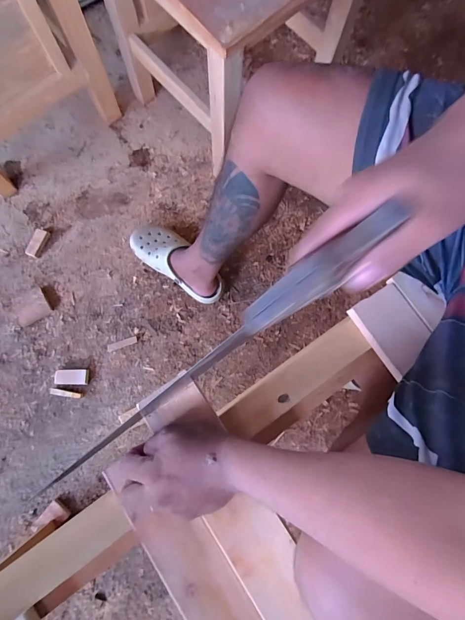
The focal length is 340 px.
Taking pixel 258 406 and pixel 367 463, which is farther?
pixel 258 406

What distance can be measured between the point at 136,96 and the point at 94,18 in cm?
34.4

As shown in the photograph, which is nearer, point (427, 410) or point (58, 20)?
point (427, 410)

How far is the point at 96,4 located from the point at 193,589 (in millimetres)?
1467

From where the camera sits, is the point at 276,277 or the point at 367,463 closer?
the point at 367,463

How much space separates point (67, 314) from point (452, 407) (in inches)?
33.55

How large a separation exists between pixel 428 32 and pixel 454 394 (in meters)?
1.322

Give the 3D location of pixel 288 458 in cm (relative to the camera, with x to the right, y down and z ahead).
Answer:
(5.1, 13.6, 30.8)

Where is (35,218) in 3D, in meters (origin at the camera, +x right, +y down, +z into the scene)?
(-0.548, -0.255, 0.938)

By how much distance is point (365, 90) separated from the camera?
1.332 ft

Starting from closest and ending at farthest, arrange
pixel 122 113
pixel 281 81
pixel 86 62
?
pixel 281 81
pixel 86 62
pixel 122 113

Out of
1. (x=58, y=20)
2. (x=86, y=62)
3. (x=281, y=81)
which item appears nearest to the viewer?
(x=281, y=81)

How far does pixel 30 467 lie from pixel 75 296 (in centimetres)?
43.9

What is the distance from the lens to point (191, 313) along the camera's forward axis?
2.883 feet

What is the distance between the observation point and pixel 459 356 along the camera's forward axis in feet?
1.151

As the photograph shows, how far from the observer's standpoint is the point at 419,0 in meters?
1.118

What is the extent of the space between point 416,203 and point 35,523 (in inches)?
38.84

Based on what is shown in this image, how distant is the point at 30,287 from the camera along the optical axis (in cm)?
89.4

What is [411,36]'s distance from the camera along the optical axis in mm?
1096

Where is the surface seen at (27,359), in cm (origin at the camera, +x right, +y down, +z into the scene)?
(-52.1, 12.6, 85.6)

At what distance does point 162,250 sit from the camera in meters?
0.843

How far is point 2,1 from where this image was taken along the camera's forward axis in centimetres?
61.7

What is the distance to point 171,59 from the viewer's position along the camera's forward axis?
40.96 inches
